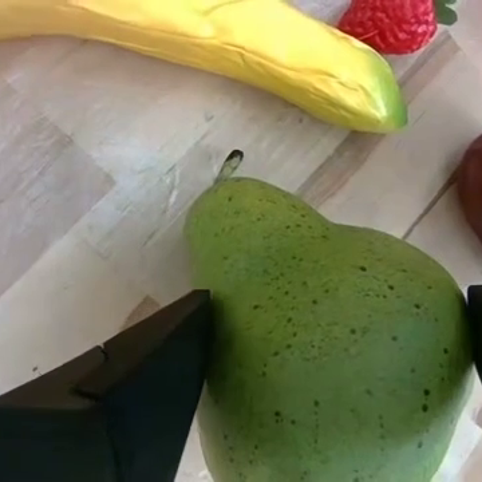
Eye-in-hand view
What is the distance between the camera and the green pear at (330, 351)? Roughly is fine.
87 millimetres.
What's the lateral misalignment of the green pear at (330, 351) relative to the jaws? Roughly is fine.
Left: 6 millimetres.
